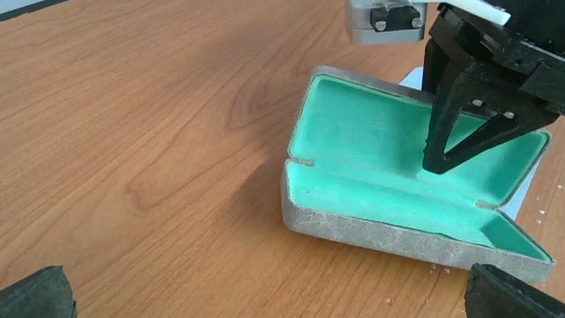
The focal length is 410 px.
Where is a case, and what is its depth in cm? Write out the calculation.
Location: (357, 187)
Endpoints: (289, 144), (511, 195)
Apparent size = √((511 - 289)² + (195 - 144)²) = 228 px
Physical size ≈ 15.8 cm
Distance from the camera = focal length · physical size / apparent size = 410 · 15.8 / 228 = 28.4 cm
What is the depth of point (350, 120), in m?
0.263
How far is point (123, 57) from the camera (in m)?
0.332
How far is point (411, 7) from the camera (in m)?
0.209
